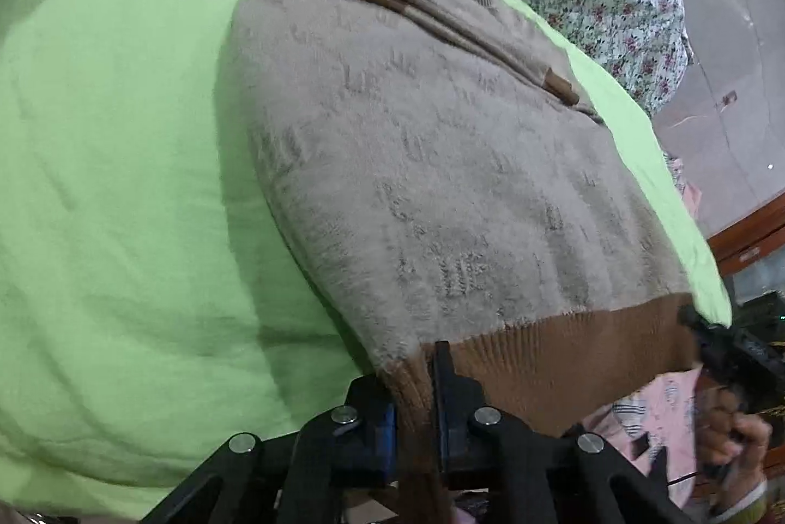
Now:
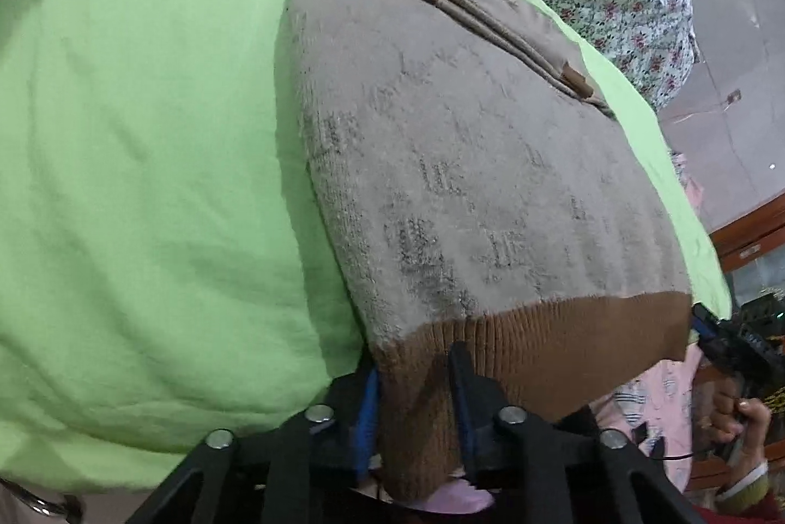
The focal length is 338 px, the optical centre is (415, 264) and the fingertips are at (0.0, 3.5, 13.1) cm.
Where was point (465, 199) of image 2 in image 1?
[415, 223]
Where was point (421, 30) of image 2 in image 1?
[383, 41]
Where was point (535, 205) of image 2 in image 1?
[497, 221]
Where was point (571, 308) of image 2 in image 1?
[543, 329]
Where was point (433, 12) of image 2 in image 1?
[399, 22]
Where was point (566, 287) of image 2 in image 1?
[536, 308]
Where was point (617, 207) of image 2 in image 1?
[601, 215]
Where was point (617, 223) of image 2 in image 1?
[601, 232]
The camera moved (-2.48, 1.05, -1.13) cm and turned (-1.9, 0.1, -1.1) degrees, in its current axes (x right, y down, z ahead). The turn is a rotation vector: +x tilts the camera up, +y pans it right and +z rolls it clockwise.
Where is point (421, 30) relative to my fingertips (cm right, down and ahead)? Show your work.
Same point in image 1: (383, 41)
Lens distortion: too large to triangulate
Depth ~ 20.2 cm
Right of the camera ~ 0.4 cm
Down from the camera ~ -16.9 cm
From the fingertips = (right, down, depth) - fingertips = (0.4, -16.9, 20.2) - (0.0, 3.5, 13.1) = (0.4, -20.4, 7.1) cm
Between the fingers? no
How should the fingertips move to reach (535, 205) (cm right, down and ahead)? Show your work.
Same point in image 1: (497, 221)
Lens distortion: too large to triangulate
Depth ~ 19.3 cm
Right of the camera ~ 7.2 cm
Down from the camera ~ -3.5 cm
From the fingertips = (right, down, depth) - fingertips = (7.2, -3.5, 19.3) - (0.0, 3.5, 13.1) = (7.2, -7.0, 6.2) cm
Between the fingers? no
